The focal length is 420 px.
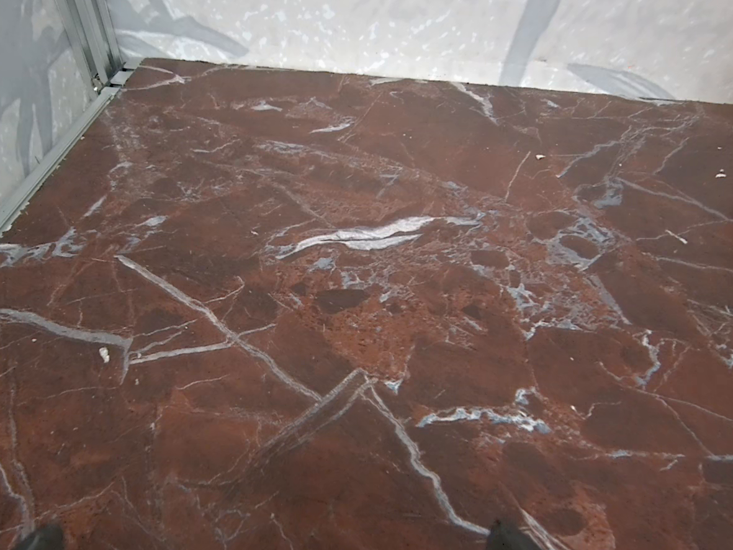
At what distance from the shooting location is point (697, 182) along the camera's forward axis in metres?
0.33

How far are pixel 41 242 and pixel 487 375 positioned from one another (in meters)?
0.25

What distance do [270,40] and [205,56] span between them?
0.219 ft

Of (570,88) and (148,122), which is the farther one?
(570,88)

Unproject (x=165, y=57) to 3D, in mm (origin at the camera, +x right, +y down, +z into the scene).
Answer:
(-186, -188, 369)

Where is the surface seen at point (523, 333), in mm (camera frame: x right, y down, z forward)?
(74, 28, 225)

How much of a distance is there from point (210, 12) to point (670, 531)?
0.46 metres

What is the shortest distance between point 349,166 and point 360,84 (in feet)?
0.36

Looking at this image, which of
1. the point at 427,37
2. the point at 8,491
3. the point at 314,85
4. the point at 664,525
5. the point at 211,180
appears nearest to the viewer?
the point at 8,491

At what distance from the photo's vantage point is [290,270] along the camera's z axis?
0.753 feet

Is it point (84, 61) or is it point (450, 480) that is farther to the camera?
point (84, 61)

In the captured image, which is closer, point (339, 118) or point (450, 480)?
point (450, 480)

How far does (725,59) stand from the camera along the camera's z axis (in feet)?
1.37

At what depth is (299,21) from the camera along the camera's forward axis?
1.279 ft

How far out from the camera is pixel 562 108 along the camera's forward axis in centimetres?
37.3

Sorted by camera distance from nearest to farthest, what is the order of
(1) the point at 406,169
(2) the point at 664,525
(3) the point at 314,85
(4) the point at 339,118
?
(2) the point at 664,525
(1) the point at 406,169
(4) the point at 339,118
(3) the point at 314,85

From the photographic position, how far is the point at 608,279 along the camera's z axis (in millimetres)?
257

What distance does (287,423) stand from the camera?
0.17 m

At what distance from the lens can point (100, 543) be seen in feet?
0.43

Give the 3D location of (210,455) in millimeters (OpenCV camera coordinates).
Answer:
(-64, 70, 159)

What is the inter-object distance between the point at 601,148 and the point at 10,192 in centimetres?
46.0

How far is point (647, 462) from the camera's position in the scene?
19.2 centimetres

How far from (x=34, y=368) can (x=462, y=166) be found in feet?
0.92
